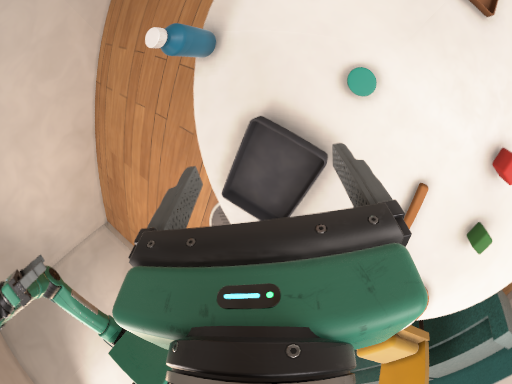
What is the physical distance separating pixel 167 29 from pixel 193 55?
73 mm

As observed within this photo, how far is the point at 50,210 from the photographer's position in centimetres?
155.3

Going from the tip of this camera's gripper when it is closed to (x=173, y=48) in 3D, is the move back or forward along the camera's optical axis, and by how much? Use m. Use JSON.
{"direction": "forward", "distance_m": 0.072}

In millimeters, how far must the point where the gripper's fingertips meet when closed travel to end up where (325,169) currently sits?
216

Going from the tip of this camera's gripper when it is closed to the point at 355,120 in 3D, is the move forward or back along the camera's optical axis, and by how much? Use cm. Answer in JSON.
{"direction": "forward", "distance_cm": 12.2}

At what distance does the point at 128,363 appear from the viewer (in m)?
0.415

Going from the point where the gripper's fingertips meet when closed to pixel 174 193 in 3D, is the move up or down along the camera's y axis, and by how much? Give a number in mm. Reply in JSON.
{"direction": "down", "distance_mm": 23}

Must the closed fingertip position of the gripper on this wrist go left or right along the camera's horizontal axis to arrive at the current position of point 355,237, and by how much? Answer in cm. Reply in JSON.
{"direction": "right", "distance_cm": 2.8}

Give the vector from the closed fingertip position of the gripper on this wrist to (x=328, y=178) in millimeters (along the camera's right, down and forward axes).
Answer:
(123, -2, 188)

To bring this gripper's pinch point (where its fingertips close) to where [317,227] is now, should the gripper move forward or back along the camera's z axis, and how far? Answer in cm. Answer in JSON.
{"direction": "back", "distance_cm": 9.2}

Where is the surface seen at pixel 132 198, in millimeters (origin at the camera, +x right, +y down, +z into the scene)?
(-1379, 73, 2017)

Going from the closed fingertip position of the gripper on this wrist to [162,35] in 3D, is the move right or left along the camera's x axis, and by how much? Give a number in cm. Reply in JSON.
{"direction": "left", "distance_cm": 13.4}

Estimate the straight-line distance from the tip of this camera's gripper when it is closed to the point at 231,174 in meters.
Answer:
0.234

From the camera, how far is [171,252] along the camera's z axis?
75mm

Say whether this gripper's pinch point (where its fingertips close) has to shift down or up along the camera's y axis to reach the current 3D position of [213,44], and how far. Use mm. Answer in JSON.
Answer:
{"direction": "up", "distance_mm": 236}

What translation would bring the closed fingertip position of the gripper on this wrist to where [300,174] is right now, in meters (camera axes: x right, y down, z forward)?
(0.073, -0.009, 0.199)

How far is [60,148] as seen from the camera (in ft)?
4.640

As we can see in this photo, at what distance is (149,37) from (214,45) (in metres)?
0.127

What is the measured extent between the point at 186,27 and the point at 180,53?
0.043 metres

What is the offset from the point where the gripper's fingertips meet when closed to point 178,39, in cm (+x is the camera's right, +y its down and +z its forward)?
(-11.8, -19.9, 6.3)
